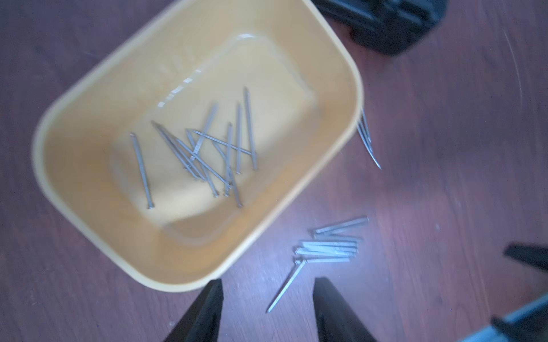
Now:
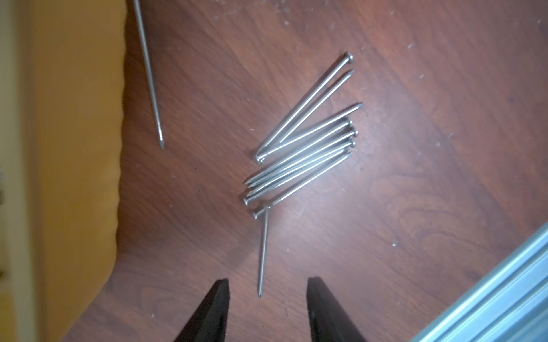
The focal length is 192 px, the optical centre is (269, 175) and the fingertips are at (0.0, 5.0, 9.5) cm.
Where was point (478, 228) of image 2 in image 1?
out of view
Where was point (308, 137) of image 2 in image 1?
[337, 239]
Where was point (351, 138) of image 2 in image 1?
[354, 252]
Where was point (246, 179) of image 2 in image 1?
[303, 240]
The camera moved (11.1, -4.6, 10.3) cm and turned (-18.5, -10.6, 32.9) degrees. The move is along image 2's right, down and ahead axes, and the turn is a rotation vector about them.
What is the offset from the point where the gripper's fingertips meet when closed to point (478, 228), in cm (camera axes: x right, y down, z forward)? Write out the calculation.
Match in image 1: out of view, so can't triangulate
Estimated depth ~ 15.3 cm
Right of the camera ~ 16.8 cm
Down from the camera ~ 4.0 cm
Offset = (right, down, depth) - fingertips = (16.8, 4.0, 15.3) - (0.0, 5.0, 9.5) = (16.8, -1.0, 5.8) cm
Would closing now pinch that exact spot? no
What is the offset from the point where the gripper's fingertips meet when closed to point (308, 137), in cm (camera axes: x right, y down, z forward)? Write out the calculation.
Match in image 1: (337, 239)
Lens distortion: small
Corrected for the turn = (337, 239) rotated by (18.5, 10.6, -32.9) degrees = (385, 120)
Parallax in x = 385 - 308 = 77 px
Pixels from centre = 385 - 269 = 116 px
Depth = (focal length * move right - pixels from centre * move ahead) / parallax = (192 * 11.1 - 116 * 10.3) / 77 = (2131.2 - 1194.8) / 77 = 936.4 / 77 = 12.2 cm
Right of the camera = (x - centre x) * depth / focal length = (308 - 269) * 12.2 / 192 = 2.5 cm
Down from the camera = (y - centre y) * depth / focal length = (137 - 175) * 12.2 / 192 = -2.4 cm
Offset = (right, down, depth) - fingertips = (2.5, -2.4, 12.2) - (0.0, 5.0, 9.5) = (2.5, -7.4, 2.7) cm
Would closing now pinch that exact spot? no
